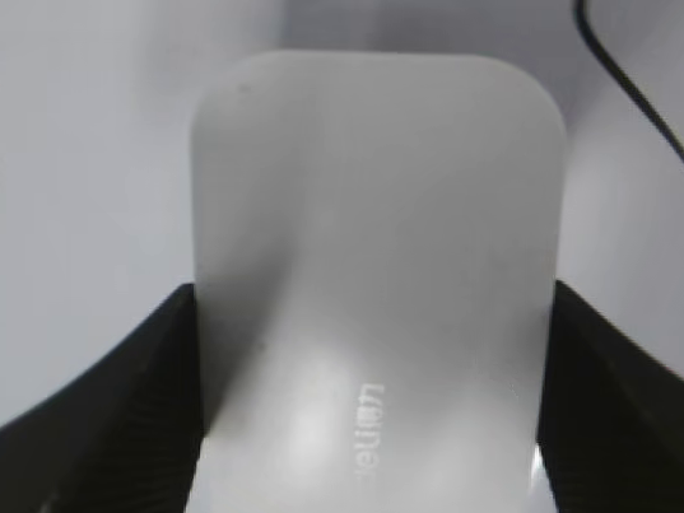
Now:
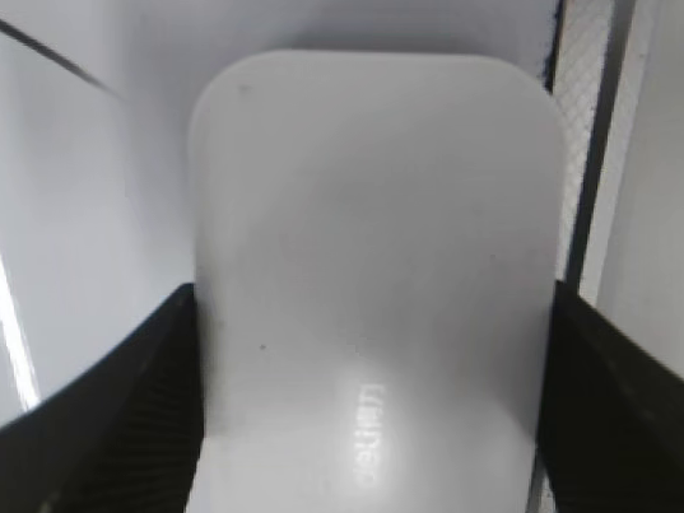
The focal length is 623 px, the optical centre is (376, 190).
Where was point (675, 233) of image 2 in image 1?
out of view
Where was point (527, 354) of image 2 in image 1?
moved
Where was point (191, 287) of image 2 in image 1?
on the gripper
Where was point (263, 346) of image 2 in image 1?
moved
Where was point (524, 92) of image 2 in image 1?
moved
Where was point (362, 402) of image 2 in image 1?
moved
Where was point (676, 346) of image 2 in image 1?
out of view
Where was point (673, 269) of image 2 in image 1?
out of view
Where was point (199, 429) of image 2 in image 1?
on the gripper
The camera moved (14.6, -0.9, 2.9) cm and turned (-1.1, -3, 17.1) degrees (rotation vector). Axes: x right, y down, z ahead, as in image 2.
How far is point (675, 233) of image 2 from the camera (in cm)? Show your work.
Same point in image 1: out of view, so can't triangulate
Estimated depth ≈ 15.5 cm
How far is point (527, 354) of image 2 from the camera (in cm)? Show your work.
Same point in image 1: it moved, so can't triangulate
Estimated depth ≈ 10.6 cm
